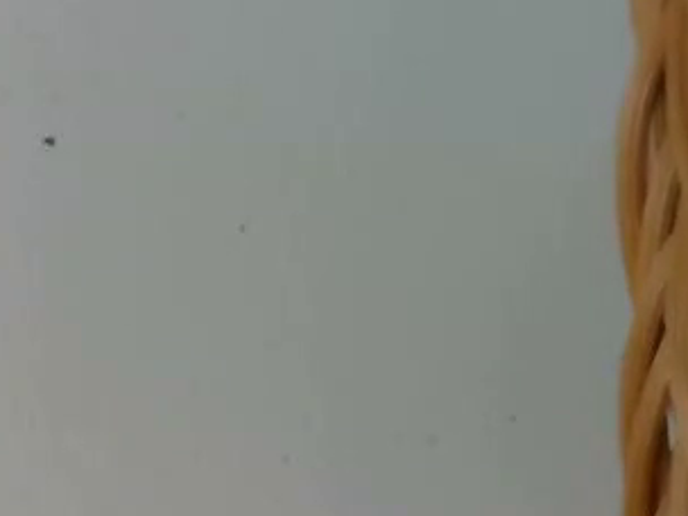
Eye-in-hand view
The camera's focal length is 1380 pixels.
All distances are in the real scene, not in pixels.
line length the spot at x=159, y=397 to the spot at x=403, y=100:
65 mm.
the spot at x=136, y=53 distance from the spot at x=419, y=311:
61 mm.
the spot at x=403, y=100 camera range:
231 mm.
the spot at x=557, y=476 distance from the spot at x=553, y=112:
64 mm.
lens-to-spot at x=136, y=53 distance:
211 mm.
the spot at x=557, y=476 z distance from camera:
236 mm.
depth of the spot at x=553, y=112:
245 mm.
